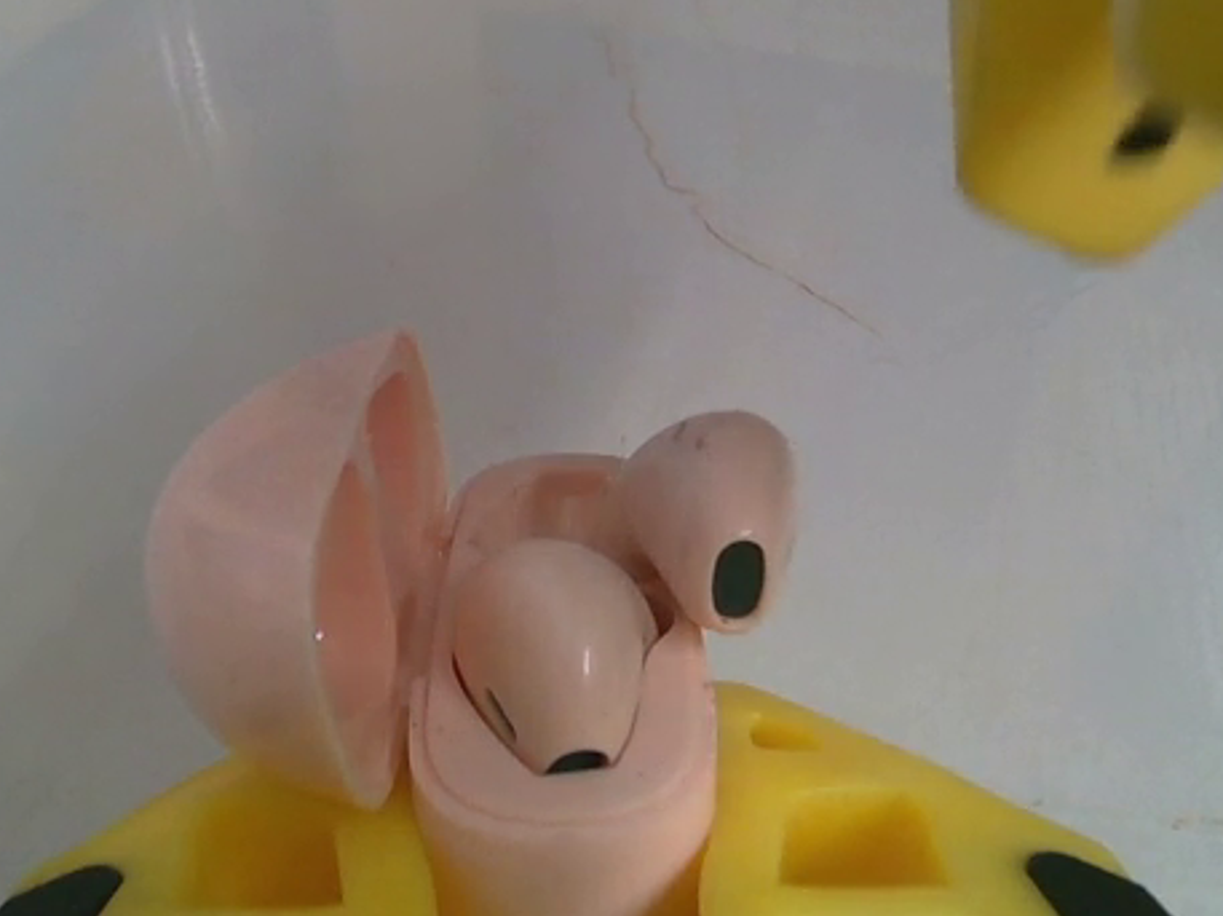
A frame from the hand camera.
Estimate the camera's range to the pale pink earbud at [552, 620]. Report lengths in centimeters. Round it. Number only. 7
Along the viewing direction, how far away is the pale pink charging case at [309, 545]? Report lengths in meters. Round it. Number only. 0.07
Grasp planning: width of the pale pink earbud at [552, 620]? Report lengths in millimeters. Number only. 13
